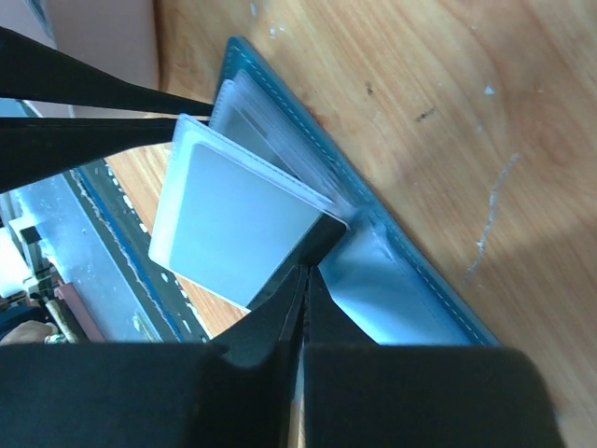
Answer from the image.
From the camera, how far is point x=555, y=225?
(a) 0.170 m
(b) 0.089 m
b
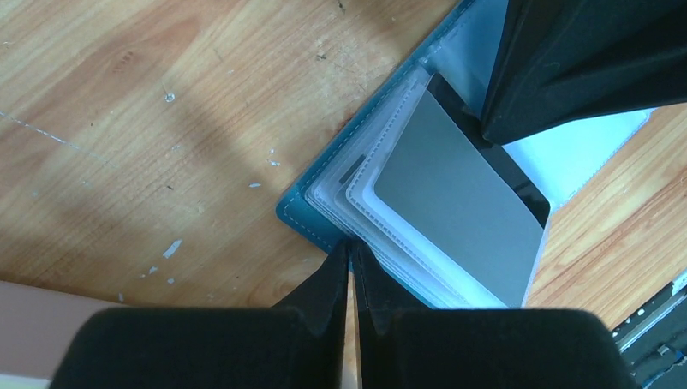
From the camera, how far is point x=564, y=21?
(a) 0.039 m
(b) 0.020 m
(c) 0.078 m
c
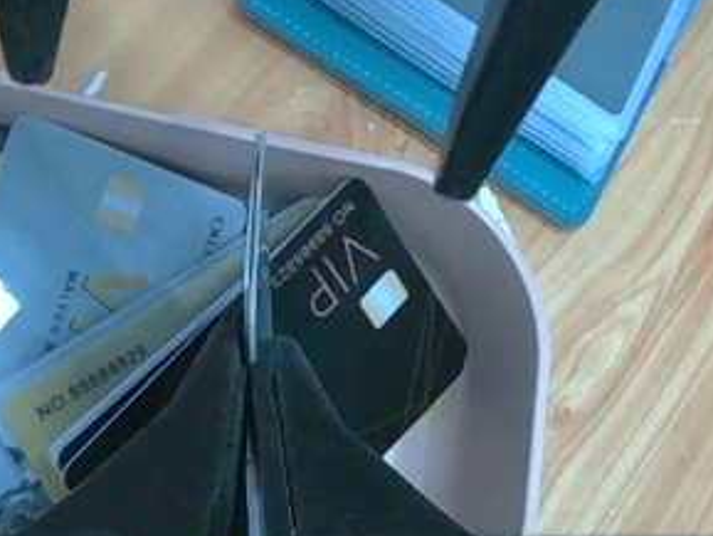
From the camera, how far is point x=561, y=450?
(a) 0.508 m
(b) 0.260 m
b
